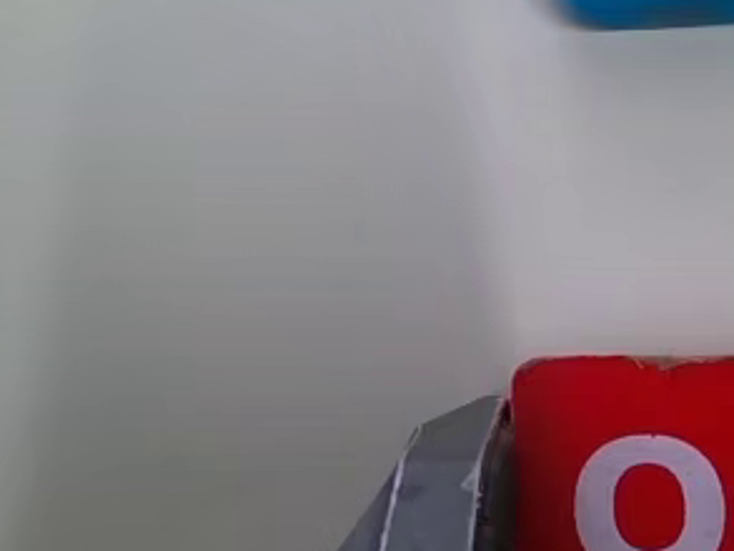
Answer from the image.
The spot at pixel (x=567, y=419) — depth in cm? Just the number.
10

Using depth, how far is the spot at pixel (x=567, y=419) from the spot at pixel (x=727, y=512) in cm? Just the number.
2

Where along the depth axis is the spot at pixel (x=620, y=484), counting from the camera in cm? Just the number.
9

What is the distance between the spot at pixel (x=424, y=53) and the spot at pixel (x=13, y=422), measured point to point in cm? Just the number.
7

